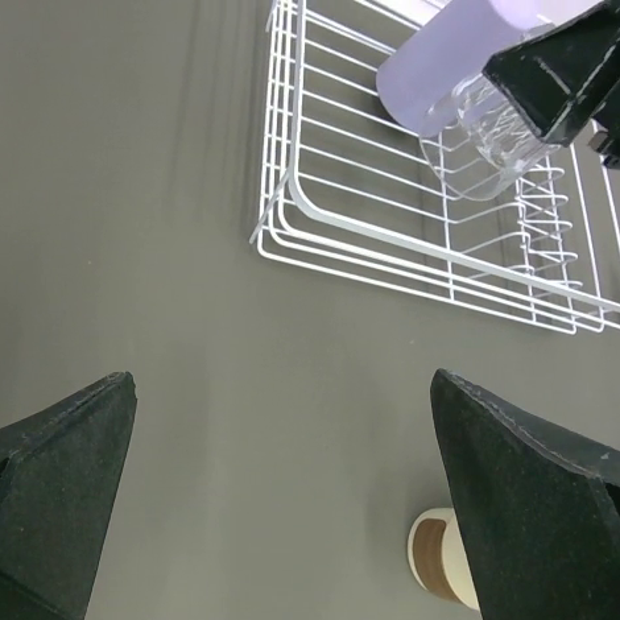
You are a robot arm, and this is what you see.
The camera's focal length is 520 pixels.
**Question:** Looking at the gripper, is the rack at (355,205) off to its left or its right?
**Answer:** Right for the rack at (355,205).

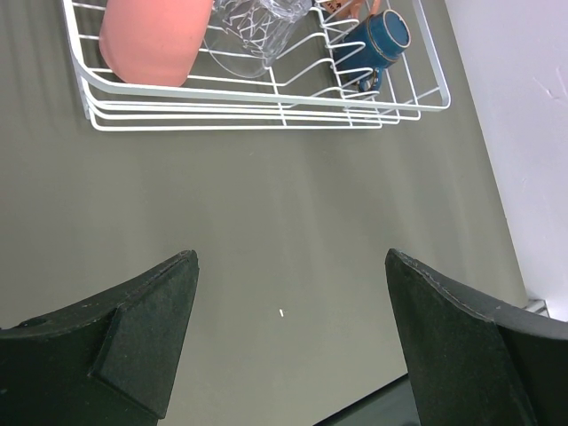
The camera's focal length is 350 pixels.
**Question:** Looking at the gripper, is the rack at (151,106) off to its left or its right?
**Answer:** Left for the rack at (151,106).

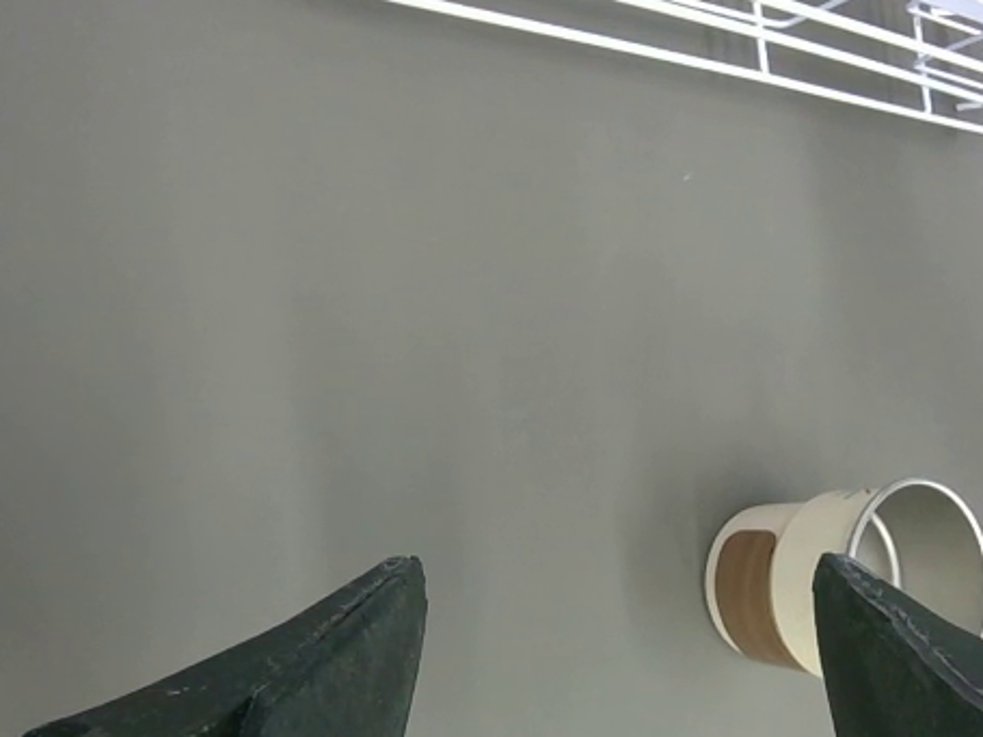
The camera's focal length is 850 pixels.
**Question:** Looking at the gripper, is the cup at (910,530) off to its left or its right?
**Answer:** Right for the cup at (910,530).

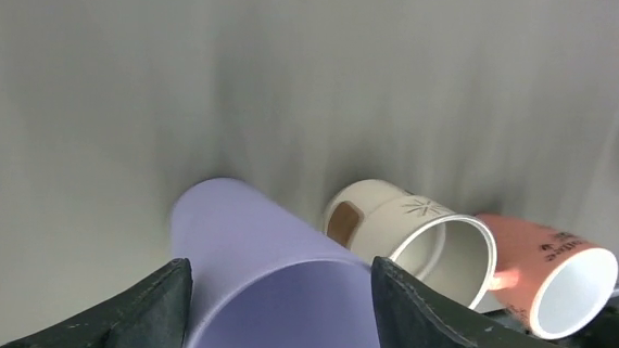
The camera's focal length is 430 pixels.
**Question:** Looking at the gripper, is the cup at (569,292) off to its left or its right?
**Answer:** Right for the cup at (569,292).

